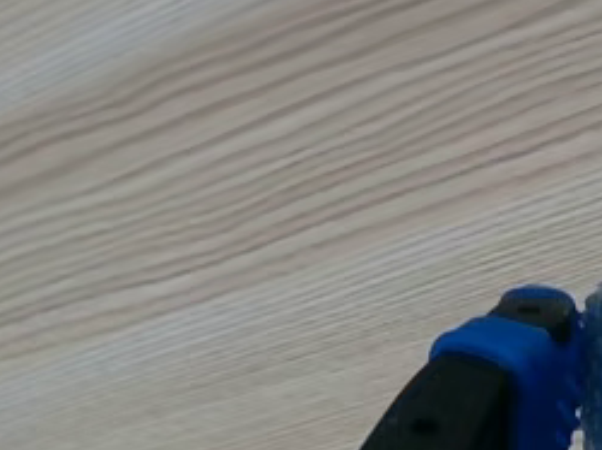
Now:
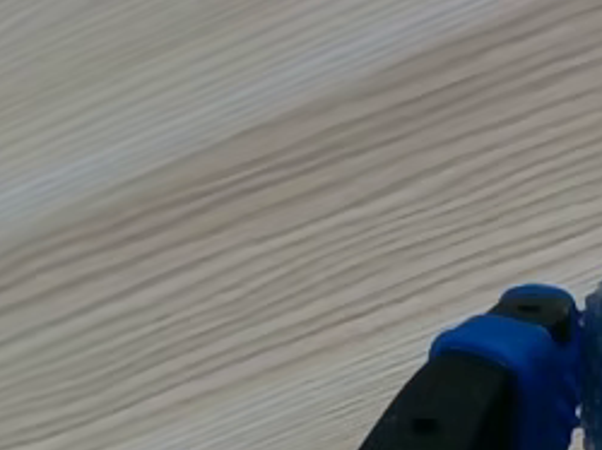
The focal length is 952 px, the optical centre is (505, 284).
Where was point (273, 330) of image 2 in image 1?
[420, 168]
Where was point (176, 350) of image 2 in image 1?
[313, 186]
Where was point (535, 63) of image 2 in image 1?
out of view
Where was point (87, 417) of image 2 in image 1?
[217, 257]
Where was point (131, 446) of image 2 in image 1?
[262, 290]
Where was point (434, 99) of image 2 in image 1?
out of view
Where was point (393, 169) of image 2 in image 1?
out of view
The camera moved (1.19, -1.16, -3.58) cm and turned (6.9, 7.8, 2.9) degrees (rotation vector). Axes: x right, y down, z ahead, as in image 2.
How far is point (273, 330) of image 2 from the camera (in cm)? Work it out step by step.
In image 1: (420, 168)
Lens distortion: small
With the camera's turn undone = (420, 168) rotated by (-6.9, -7.8, -2.9) degrees = (285, 290)
Parallax in y = 290 - 330 = -40 px
Pixels from centre = 290 - 284 = 6 px
Depth = (focal length * move down - pixels from centre * move ahead) / parallax = (952 * (-1.16) - 6 * (-3.58)) / (-40) = (-1104.32 - (-21.48)) / (-40) = -1082.84 / (-40) = 27.1 cm
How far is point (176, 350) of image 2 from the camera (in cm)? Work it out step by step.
In image 1: (313, 186)
Lens distortion: small
With the camera's turn undone = (313, 186) rotated by (-6.9, -7.8, -2.9) degrees = (173, 313)
Parallax in y = 313 - 350 = -37 px
Pixels from centre = 313 - 284 = 29 px
Depth = (focal length * move down - pixels from centre * move ahead) / parallax = (952 * (-1.16) - 29 * (-3.58)) / (-37) = (-1104.32 - (-103.82)) / (-37) = -1000.5 / (-37) = 27.0 cm
